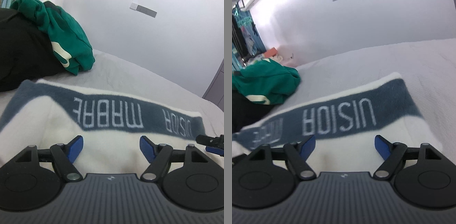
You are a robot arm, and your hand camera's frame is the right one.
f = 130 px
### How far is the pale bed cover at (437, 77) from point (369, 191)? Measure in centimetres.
Just about 34.9 cm.

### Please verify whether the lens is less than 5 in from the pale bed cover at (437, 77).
No.

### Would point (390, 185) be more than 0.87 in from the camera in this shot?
Yes.

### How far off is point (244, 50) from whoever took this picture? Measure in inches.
Estimated at 48.7 in.

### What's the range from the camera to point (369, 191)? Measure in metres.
About 0.047 m.

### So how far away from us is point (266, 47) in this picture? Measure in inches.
68.1 in or so.

